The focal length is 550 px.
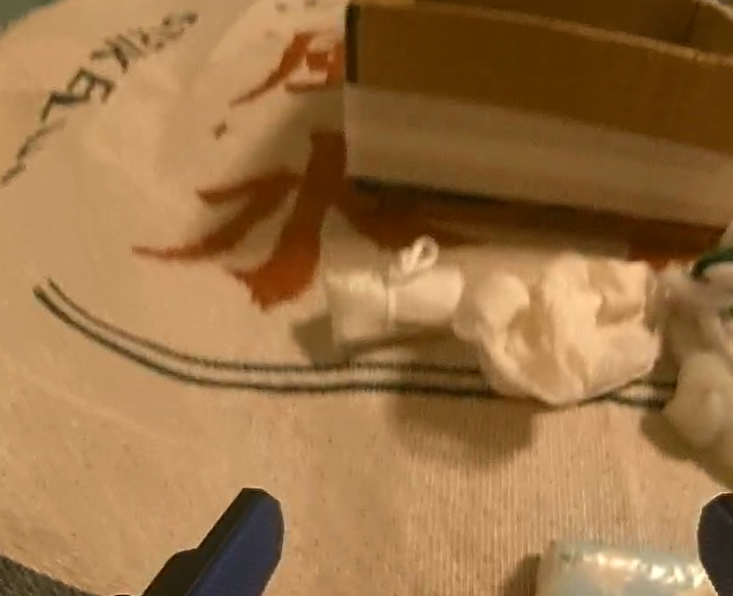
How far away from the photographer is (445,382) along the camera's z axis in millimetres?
210

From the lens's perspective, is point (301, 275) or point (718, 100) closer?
point (718, 100)

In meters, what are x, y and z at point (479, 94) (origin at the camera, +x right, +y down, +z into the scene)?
(0.045, -0.088, 0.220)

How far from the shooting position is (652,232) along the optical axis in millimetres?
251

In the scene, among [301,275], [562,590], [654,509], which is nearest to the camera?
[562,590]

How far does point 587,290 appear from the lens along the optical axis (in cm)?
19.3

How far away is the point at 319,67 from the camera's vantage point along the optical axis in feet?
1.391

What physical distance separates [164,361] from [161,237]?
0.090 metres

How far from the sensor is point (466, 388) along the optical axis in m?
0.208

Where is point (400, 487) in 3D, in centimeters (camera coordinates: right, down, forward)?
(1.0, 6.5, 18.1)

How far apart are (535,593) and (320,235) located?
0.633 ft

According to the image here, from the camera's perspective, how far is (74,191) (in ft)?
0.964

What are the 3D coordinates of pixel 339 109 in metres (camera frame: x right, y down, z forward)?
(-0.023, -0.135, 0.379)

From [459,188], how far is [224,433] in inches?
5.98

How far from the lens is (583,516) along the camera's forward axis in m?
0.164

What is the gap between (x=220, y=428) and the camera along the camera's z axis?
20.1 cm

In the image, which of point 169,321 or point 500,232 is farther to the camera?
point 500,232

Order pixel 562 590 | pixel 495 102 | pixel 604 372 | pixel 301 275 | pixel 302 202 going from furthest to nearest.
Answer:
pixel 302 202, pixel 301 275, pixel 495 102, pixel 604 372, pixel 562 590

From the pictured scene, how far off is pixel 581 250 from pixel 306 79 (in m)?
0.270

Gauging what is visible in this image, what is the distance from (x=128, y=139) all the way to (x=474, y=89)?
259 mm

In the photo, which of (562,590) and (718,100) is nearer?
(562,590)

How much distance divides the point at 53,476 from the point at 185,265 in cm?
12.6

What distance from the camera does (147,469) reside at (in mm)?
184
